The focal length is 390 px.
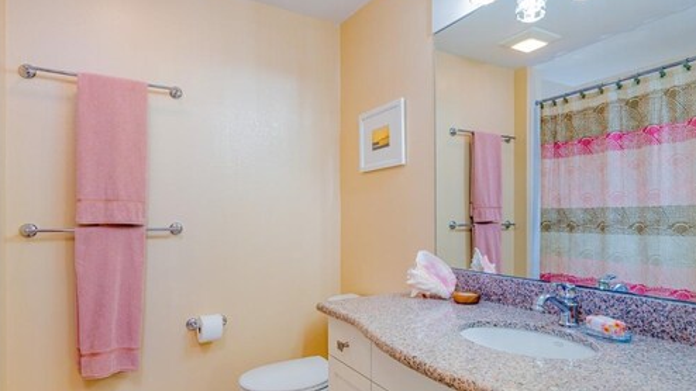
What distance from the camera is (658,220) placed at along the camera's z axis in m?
1.06

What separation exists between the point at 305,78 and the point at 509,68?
1313mm

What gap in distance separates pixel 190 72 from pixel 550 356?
6.87ft

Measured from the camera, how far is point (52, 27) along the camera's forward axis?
1.85 meters

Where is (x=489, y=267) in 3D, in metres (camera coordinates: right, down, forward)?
(0.58, 0.30, 1.55)

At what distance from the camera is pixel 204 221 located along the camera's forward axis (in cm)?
211

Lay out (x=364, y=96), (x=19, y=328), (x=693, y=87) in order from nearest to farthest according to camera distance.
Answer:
(x=693, y=87), (x=19, y=328), (x=364, y=96)

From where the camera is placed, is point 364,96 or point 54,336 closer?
point 54,336

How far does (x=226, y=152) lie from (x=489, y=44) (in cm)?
144

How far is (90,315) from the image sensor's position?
1.76m

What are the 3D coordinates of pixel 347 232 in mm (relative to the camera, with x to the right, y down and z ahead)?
(-2, 239, 2434)

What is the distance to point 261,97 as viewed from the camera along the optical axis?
91.2 inches

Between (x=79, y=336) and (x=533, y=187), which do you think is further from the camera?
(x=79, y=336)

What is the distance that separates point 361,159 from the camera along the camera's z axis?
2.30m

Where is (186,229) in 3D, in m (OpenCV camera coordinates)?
(-0.85, 0.19, 2.06)

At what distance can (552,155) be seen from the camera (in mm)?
1369

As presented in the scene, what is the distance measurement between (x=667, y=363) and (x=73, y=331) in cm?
222

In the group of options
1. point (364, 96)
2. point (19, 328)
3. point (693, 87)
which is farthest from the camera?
point (364, 96)

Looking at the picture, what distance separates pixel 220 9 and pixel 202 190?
102cm

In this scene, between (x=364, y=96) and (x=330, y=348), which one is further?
(x=364, y=96)

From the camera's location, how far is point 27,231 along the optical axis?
5.65ft

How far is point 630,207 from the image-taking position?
112 centimetres

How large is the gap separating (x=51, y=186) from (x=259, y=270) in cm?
106
